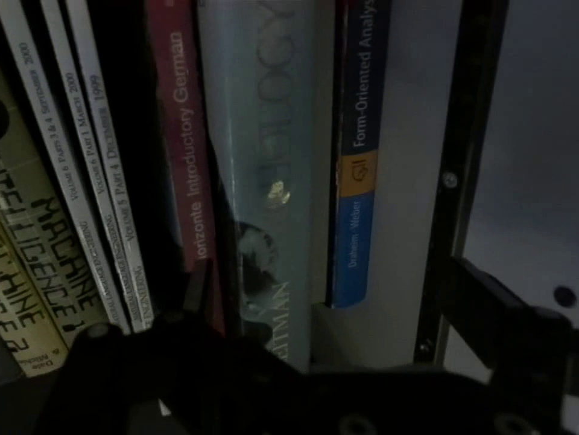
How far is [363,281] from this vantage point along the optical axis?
25.8 cm

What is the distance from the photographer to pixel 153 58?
0.501 ft

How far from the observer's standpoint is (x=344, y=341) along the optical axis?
0.301 meters

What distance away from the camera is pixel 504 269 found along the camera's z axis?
174 millimetres

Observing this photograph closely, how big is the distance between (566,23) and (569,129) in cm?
3.2

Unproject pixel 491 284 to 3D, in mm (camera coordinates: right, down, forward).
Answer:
(61, 20, 133)

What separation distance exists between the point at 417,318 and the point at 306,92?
0.429 ft

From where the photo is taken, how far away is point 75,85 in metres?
0.156

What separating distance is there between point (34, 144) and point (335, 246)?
0.166 meters

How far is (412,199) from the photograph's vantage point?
20.5 centimetres

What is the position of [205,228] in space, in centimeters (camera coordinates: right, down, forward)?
(-4.0, 0.5, 19.1)

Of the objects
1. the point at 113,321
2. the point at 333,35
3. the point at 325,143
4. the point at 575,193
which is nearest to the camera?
the point at 575,193

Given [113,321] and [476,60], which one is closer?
[476,60]

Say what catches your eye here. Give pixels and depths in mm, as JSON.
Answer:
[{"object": "dark red book", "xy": [184, 108], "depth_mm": 164}, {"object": "thick pale blue-green book", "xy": [265, 127], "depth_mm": 165}, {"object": "thin blue book", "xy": [354, 241], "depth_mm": 244}]

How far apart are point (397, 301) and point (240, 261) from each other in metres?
0.096

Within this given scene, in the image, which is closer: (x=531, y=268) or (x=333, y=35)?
(x=531, y=268)

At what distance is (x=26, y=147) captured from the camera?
0.607 ft

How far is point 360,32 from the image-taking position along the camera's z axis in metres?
0.191
